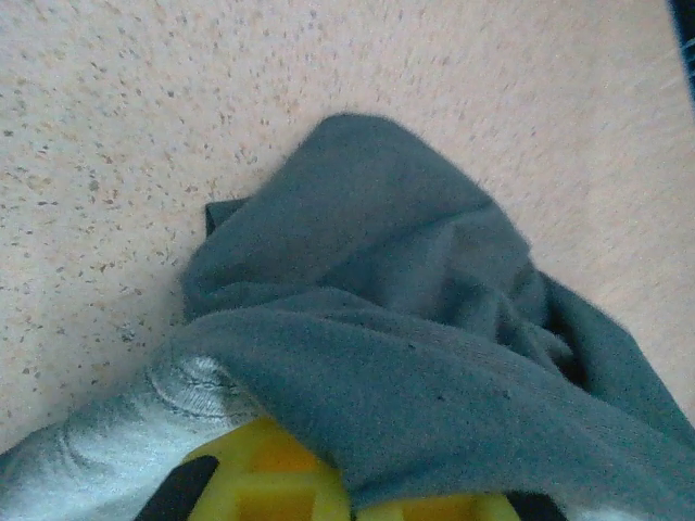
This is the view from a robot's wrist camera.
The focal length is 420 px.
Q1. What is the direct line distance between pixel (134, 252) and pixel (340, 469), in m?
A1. approximately 0.178 m

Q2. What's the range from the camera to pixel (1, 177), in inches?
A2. approximately 7.2 in

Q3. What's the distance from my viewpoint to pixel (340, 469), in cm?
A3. approximately 6.2 cm

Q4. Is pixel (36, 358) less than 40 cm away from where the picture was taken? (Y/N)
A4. Y

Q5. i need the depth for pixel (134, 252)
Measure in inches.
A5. approximately 8.0 in

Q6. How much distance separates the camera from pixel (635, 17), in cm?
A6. approximately 46.6 cm

